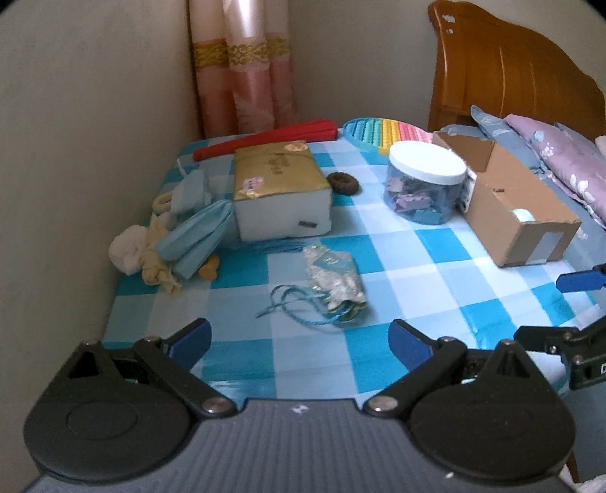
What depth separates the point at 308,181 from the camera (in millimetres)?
271

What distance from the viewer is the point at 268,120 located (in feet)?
1.967

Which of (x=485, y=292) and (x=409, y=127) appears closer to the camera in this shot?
(x=485, y=292)

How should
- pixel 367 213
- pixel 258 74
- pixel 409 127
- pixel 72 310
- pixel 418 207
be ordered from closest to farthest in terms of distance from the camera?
pixel 72 310
pixel 418 207
pixel 367 213
pixel 258 74
pixel 409 127

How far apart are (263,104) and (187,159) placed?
0.227 m

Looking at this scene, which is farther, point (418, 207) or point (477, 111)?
point (477, 111)

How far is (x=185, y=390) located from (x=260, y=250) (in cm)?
22.8

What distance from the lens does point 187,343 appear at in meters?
0.115

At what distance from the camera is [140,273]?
10.50 inches

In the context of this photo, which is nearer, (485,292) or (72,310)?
(72,310)

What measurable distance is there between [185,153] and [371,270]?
429mm

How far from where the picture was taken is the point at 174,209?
0.298 metres

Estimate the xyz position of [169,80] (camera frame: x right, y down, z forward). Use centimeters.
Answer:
(-24.4, -32.4, 41.1)

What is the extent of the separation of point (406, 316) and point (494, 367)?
0.165m

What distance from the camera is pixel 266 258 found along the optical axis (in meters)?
0.280

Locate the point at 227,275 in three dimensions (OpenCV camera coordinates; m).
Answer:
(-0.070, 0.020, 0.265)

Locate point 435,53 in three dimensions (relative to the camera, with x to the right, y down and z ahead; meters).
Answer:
(0.626, -0.931, 0.946)

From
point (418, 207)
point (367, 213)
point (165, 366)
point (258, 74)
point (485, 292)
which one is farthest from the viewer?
point (258, 74)

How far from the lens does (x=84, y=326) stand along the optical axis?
0.614 feet

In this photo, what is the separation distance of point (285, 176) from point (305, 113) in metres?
1.027

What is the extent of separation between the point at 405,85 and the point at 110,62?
49.13 inches

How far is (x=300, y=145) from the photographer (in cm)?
34.3

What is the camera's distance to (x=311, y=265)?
0.803ft
